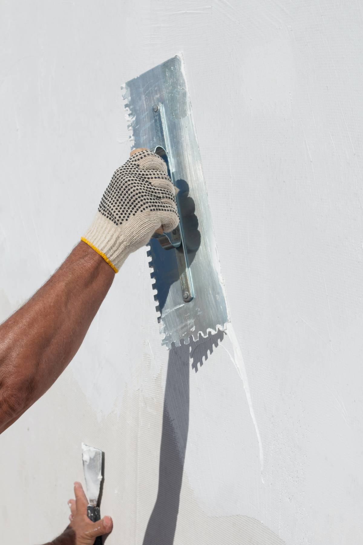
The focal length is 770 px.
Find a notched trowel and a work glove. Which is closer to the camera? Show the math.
Notched trowel: at (194, 232), depth ≈ 134.5 cm
Work glove: at (133, 208), depth ≈ 120.0 cm
Comparison: 120.0 < 134.5
Closer: work glove
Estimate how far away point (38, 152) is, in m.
1.73
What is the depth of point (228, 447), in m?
1.34
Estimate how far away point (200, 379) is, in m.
1.39
